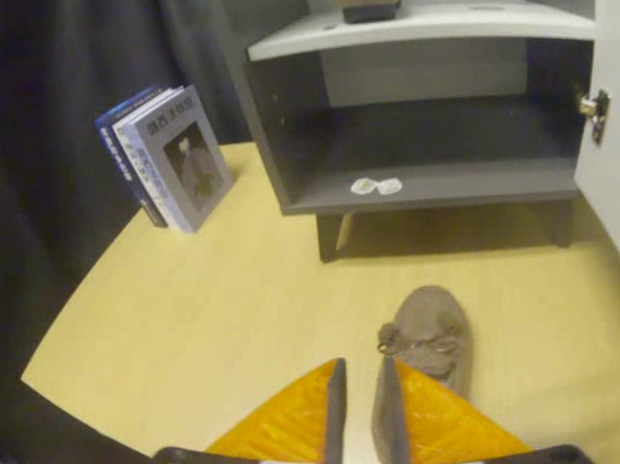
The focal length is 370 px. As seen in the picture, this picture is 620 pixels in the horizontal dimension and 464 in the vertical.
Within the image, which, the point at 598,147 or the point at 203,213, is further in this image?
the point at 203,213

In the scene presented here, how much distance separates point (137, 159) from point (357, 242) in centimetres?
16.4

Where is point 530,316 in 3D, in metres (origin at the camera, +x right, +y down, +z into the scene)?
(0.107, 0.050, 0.159)

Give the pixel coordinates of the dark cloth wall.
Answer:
(15, 79)

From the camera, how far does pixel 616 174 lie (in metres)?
0.105

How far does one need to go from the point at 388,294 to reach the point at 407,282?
0.013 metres

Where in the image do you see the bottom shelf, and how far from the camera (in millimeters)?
(460, 185), 166 millimeters

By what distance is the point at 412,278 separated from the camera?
19.8 centimetres

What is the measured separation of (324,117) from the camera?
0.259 m

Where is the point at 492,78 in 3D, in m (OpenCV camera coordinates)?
(0.134, -0.135, 0.236)

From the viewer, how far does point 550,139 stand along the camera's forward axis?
18.2 centimetres

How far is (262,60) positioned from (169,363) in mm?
192

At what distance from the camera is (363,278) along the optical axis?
208 millimetres

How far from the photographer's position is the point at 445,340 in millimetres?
133

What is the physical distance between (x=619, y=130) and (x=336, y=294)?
0.167m

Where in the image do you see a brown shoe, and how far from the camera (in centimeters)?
(429, 339), 13.5 centimeters

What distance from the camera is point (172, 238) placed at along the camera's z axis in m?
0.284

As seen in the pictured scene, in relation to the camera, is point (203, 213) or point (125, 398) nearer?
point (125, 398)

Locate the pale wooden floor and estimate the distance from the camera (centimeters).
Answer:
(209, 307), 22.2 centimeters

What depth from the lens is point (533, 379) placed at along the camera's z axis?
0.442 ft

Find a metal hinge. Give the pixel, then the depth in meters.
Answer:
[594,111], 0.112 meters

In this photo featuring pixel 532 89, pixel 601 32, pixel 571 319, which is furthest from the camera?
pixel 532 89
